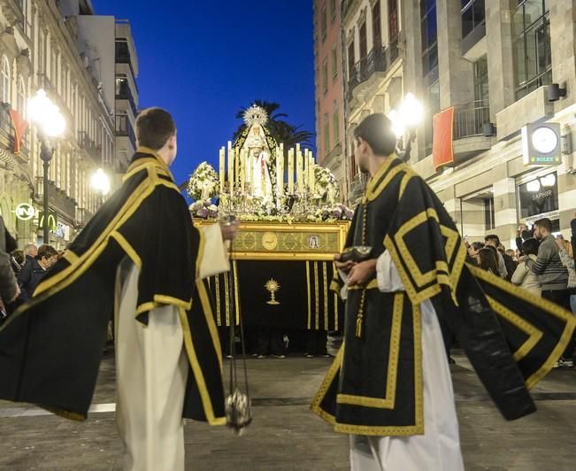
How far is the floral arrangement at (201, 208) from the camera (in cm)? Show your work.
Endpoints: (189, 209), (217, 209)
Real size ≈ 36.6 cm
Size in the image = 217 − 189 = 28 px
Focal length ≈ 750 px
Distance from the camera = focal length × real size ÷ size in the image = 750 × 36.6 ÷ 28 = 980.4 cm
